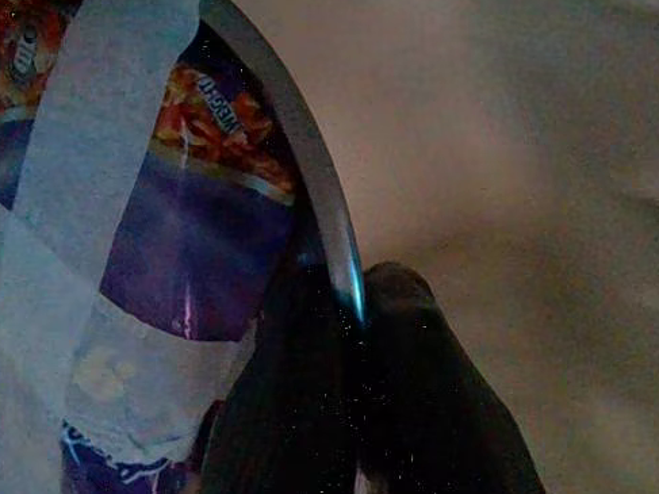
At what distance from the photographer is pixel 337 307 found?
3.40 inches

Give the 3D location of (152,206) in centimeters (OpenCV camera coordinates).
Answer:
(-3.3, -0.8, 10.1)

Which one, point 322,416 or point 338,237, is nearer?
point 322,416

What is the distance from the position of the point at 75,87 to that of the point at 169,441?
73 mm

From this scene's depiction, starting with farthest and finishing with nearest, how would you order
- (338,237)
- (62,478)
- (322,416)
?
(62,478) → (338,237) → (322,416)

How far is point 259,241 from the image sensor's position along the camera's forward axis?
9.9 cm

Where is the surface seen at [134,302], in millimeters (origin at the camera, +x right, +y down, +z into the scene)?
(-38, 11, 106)

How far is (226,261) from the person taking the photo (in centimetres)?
10.1

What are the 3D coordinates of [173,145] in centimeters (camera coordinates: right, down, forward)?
(-2.9, -1.9, 9.9)

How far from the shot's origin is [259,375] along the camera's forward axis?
0.066 metres

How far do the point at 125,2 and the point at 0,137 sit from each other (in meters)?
0.043

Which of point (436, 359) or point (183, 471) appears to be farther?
point (183, 471)

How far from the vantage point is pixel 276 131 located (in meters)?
0.098

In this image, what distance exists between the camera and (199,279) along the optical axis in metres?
0.102

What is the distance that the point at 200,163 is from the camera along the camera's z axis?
0.099 meters

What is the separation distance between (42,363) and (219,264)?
0.165 feet

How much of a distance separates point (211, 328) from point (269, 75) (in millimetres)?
47

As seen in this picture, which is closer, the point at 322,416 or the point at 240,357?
the point at 322,416

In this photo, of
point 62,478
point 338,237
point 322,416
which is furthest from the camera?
point 62,478

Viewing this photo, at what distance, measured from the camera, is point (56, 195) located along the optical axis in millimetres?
107

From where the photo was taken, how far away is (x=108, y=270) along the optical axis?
10.6cm

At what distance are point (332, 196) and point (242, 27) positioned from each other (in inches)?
1.30
